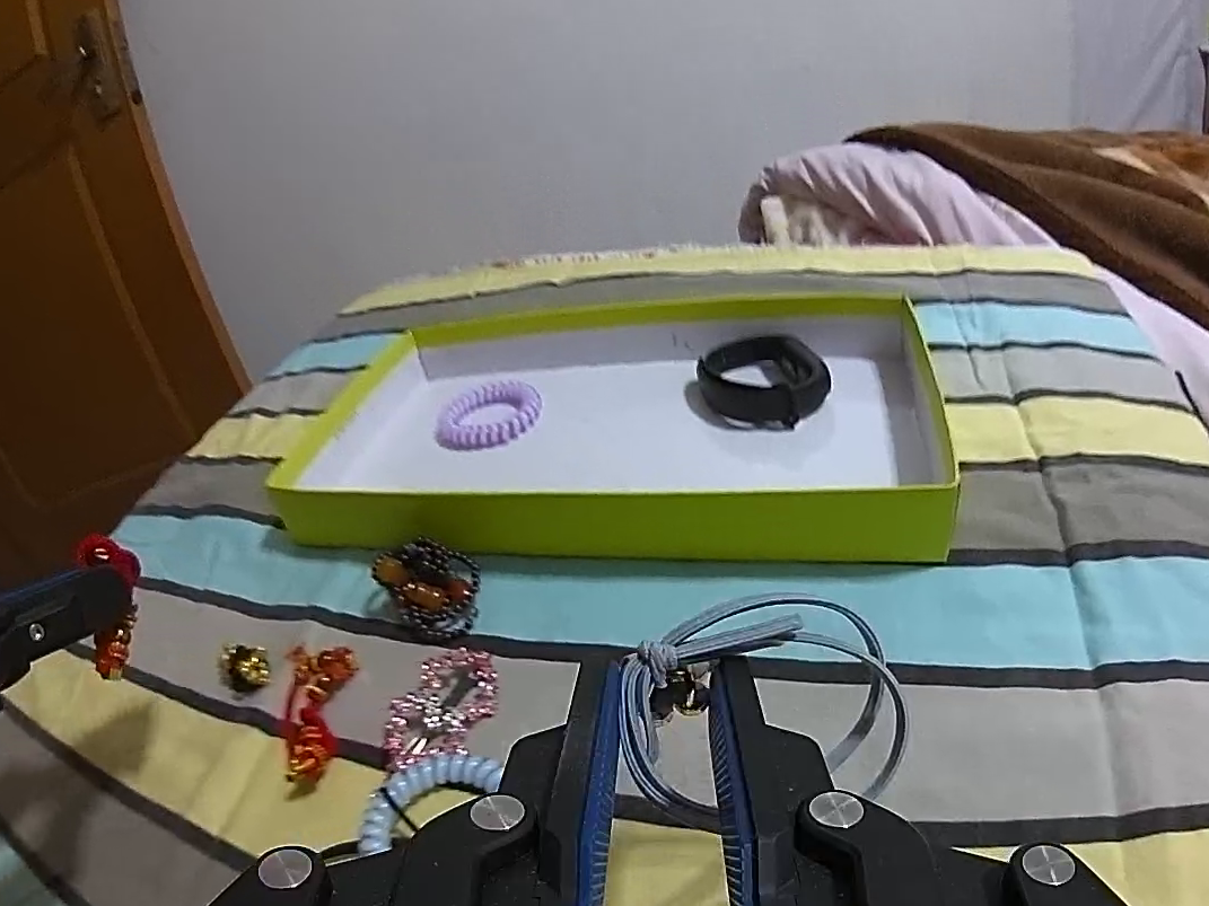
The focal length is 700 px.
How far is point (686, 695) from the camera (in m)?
0.122
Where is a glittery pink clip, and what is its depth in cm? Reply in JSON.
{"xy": [458, 685], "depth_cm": 21.8}
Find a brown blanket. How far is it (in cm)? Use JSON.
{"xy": [1148, 207], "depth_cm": 49.3}
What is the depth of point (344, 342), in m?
0.478
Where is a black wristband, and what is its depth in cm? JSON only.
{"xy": [790, 401], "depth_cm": 29.0}
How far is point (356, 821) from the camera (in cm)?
18.2
